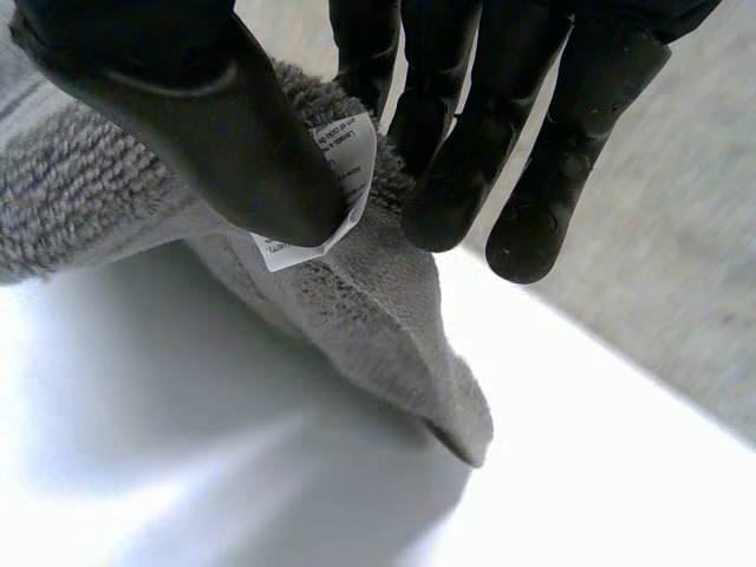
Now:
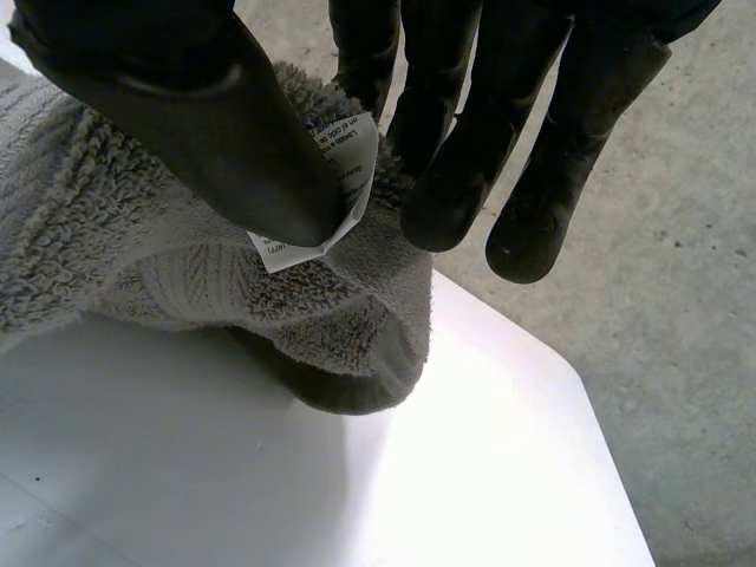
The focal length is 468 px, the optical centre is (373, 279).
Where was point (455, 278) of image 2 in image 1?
[689, 396]
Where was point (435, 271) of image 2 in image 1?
[662, 385]
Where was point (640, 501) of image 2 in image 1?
out of view
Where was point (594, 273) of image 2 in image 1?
out of view
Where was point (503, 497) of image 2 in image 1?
out of view
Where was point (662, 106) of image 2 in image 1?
out of view
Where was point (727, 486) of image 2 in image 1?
out of view
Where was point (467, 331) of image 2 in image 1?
[726, 480]
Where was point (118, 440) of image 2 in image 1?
out of view
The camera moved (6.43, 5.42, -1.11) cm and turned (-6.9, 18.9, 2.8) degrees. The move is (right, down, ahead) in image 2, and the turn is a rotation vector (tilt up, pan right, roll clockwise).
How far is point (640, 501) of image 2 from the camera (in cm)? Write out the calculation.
In image 1: out of view, so can't triangulate
Estimated depth ≈ 71.5 cm
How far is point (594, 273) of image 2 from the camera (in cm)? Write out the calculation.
In image 1: out of view, so can't triangulate
Estimated depth ≈ 62.6 cm
